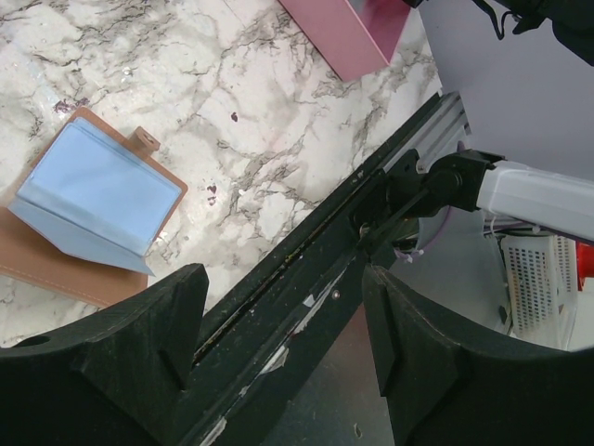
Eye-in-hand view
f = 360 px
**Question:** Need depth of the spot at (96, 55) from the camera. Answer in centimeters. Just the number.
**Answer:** 28.5

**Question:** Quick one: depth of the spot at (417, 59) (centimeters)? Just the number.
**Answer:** 61.5

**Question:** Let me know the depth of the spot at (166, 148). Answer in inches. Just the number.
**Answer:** 12.7

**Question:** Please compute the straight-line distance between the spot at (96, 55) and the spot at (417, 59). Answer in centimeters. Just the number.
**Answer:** 51.1

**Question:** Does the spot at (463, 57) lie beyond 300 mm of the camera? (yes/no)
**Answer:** Yes.

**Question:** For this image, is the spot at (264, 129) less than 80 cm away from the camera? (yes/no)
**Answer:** Yes.

